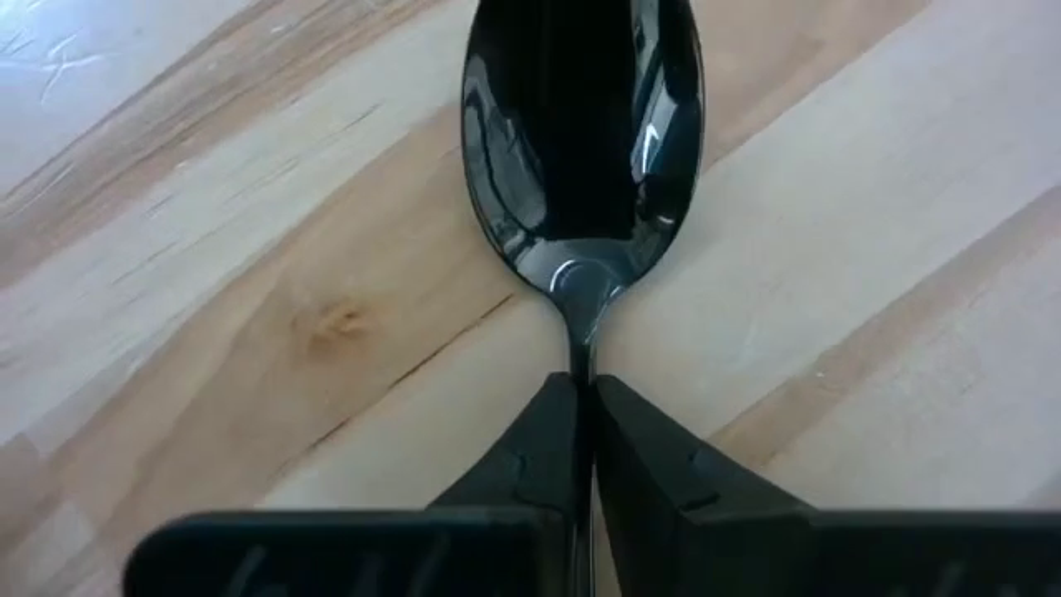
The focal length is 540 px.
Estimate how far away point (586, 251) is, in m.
0.097
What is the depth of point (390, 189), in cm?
10.7
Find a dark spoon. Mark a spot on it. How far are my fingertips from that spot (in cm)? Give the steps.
Where the fingertips would meet: at (585, 397), depth: about 11.0 cm
Dark spoon: at (584, 85), depth: about 9.2 cm
Ahead = object depth - fingertip depth = 9.2 - 11.0 = -1.8 cm
Right of the fingertips: about -0.2 cm
Down from the fingertips: about -5.7 cm
Total distance = sqrt(ahead^2 + right^2 + down^2) = sqrt((-1.8)^2 + (-0.2)^2 + (-5.7)^2) = 6.0 cm
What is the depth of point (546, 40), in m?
0.092
